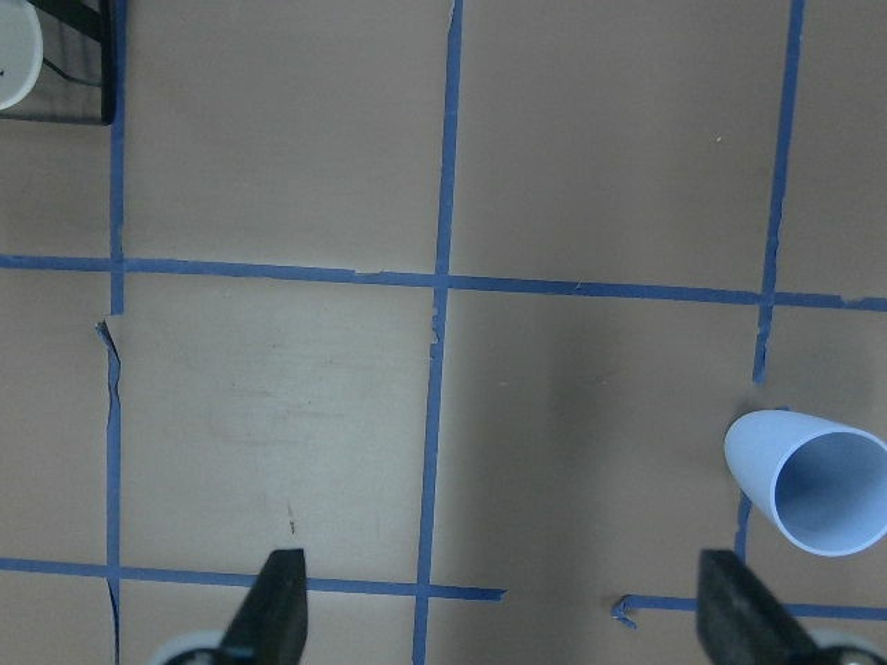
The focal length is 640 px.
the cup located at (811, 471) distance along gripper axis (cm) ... 30
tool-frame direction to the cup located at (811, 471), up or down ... down
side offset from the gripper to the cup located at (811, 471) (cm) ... right: 25
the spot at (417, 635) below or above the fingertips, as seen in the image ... below
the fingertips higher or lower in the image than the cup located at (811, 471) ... lower
